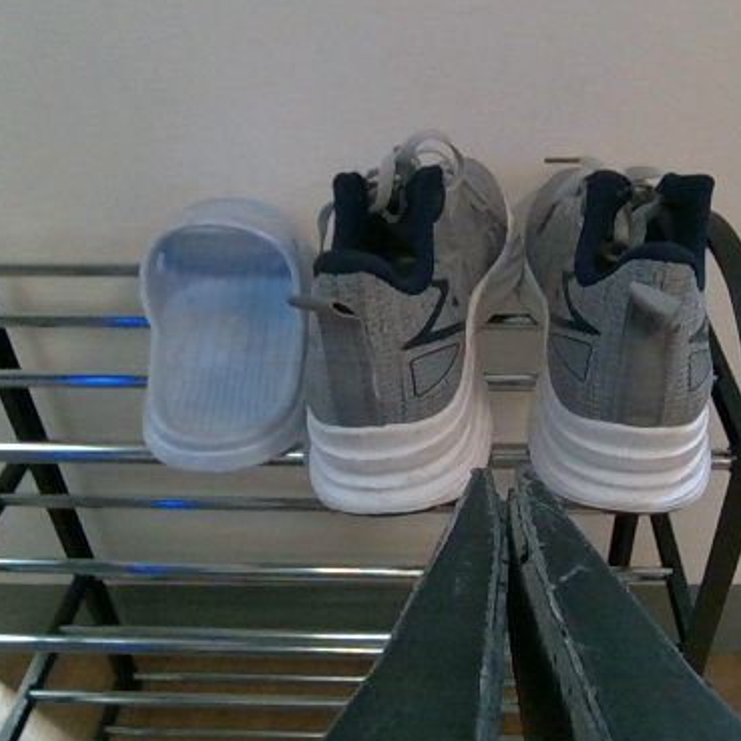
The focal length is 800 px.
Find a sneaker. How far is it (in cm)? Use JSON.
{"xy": [611, 284], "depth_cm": 29.8}
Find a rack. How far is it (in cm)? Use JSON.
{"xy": [143, 679], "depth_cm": 81.4}
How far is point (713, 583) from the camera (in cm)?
42.5
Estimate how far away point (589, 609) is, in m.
0.073
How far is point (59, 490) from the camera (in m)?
0.666
